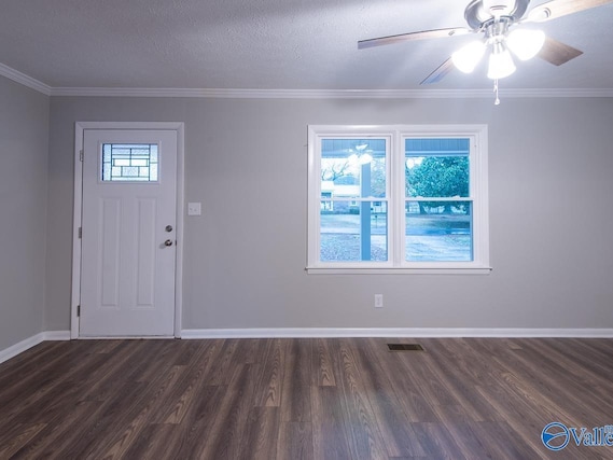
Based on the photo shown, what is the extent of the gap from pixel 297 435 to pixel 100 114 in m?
3.31

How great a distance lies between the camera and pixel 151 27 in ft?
7.01

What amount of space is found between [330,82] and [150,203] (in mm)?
2087

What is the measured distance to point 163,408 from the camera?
2.02 metres

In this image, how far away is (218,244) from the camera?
3211 mm

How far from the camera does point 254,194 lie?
10.6ft

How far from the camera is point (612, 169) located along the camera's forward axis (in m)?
3.23

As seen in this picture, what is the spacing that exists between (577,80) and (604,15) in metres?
1.15

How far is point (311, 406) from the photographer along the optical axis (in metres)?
2.05

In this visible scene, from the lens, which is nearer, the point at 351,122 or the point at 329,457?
the point at 329,457

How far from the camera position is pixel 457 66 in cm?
181

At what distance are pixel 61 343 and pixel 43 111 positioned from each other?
2230 mm

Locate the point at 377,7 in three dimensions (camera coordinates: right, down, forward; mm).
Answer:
(423, -1330, 1932)

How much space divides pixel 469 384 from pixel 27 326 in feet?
12.4

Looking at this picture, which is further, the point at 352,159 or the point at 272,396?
the point at 352,159

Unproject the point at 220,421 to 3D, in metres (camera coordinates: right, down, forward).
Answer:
(-0.51, 1.13, 1.90)

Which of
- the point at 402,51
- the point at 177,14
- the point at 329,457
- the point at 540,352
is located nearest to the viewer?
the point at 329,457

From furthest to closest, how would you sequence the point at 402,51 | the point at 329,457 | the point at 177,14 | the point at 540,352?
the point at 540,352 → the point at 402,51 → the point at 177,14 → the point at 329,457

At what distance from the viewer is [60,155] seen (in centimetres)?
314

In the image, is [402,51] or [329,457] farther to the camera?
[402,51]

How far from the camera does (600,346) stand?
301 centimetres

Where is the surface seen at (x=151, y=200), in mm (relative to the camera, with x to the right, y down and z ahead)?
(-1539, -288, 3176)

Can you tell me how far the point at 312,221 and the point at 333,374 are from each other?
1.43m
